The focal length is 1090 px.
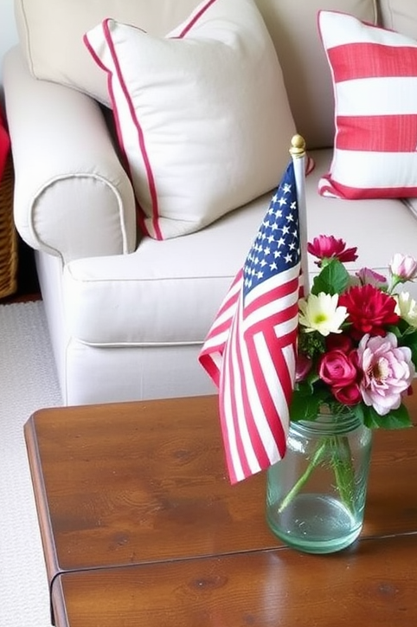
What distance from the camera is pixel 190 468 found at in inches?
59.8

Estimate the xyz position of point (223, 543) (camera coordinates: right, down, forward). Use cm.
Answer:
(2, 29, 140)

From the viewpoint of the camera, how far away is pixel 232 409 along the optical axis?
1295mm

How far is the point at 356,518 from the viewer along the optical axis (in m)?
1.39

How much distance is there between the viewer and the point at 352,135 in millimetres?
2278

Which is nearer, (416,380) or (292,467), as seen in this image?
(292,467)

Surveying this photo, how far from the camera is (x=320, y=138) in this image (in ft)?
8.30

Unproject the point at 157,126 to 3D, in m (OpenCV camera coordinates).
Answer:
(-0.10, -0.36, 2.10)

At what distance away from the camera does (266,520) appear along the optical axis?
1.43m

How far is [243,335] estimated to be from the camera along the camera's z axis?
1.27m

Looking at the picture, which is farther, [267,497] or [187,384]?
[187,384]

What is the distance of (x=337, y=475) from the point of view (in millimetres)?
1338

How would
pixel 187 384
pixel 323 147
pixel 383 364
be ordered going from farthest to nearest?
pixel 323 147, pixel 187 384, pixel 383 364

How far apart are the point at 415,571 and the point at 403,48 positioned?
125 cm

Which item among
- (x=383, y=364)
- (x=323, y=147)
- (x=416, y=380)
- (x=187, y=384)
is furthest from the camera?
(x=323, y=147)

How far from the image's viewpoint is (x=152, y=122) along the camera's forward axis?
2.10 metres

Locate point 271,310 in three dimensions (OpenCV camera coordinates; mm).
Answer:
(70, -4, 1234)

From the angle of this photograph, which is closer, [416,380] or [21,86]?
[416,380]

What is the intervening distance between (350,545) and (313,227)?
2.88 ft

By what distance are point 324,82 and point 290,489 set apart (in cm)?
132

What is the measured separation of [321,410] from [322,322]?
110 mm

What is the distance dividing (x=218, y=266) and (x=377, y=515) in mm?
696

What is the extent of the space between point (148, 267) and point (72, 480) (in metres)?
0.61
